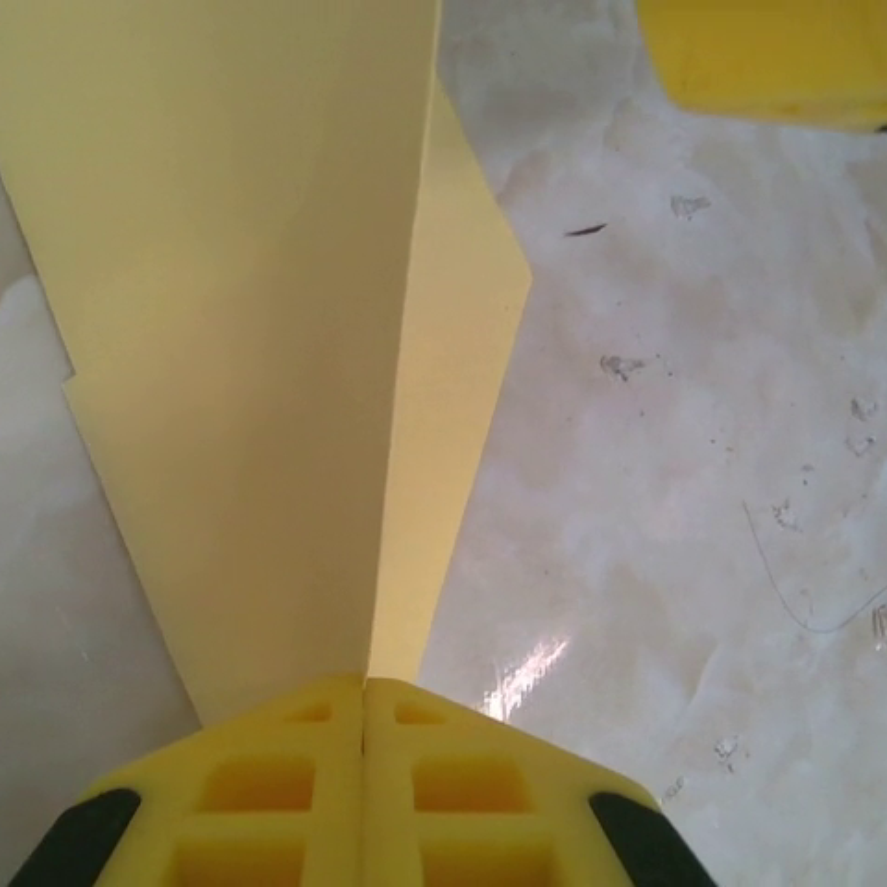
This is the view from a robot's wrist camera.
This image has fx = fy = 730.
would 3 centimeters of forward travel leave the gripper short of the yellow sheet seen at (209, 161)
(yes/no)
yes

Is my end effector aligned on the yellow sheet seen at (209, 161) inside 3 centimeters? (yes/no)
no

